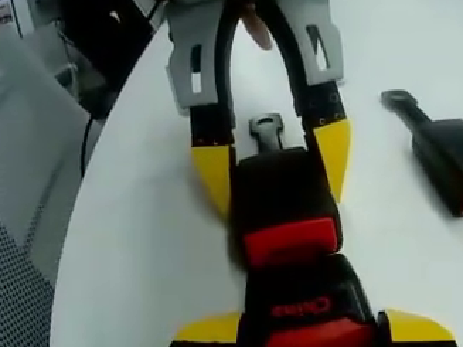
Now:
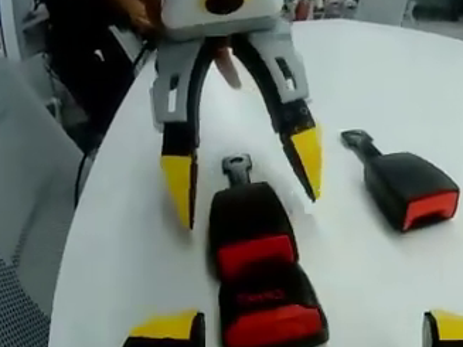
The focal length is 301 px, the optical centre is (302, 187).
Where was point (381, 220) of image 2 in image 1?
[435, 199]
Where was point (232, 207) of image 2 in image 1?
[263, 180]
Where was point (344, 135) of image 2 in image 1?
[385, 95]
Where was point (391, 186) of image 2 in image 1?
[454, 162]
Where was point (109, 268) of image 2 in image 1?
[119, 252]
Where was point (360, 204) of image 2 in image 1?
[411, 179]
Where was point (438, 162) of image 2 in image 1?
out of view
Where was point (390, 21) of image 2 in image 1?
out of view
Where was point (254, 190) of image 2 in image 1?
[288, 158]
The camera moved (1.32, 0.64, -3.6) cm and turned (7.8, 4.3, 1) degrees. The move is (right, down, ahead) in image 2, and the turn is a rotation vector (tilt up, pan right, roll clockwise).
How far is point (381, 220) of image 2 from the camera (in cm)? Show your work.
In image 1: (435, 199)
Lens distortion: too large to triangulate
Depth by eye ≈ 22.3 cm
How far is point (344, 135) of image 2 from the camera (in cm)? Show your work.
In image 1: (385, 95)
Lens distortion: too large to triangulate
Depth by eye ≈ 33.0 cm
